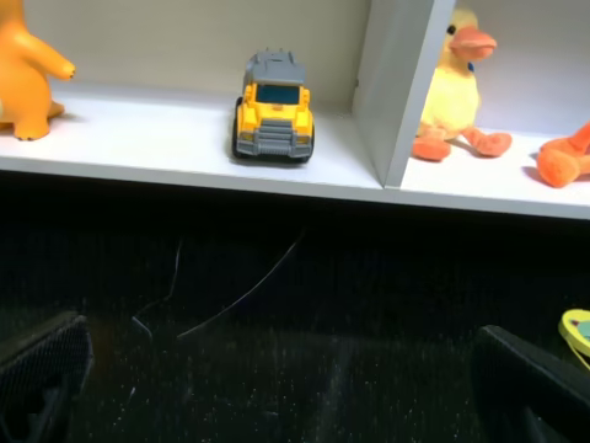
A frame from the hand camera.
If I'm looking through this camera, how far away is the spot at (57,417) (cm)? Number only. 8.3
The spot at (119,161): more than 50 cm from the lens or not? Nope.
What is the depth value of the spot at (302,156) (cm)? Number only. 30.1
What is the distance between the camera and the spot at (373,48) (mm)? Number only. 372
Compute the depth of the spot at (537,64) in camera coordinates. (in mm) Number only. 406
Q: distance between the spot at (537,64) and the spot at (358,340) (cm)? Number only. 32.3
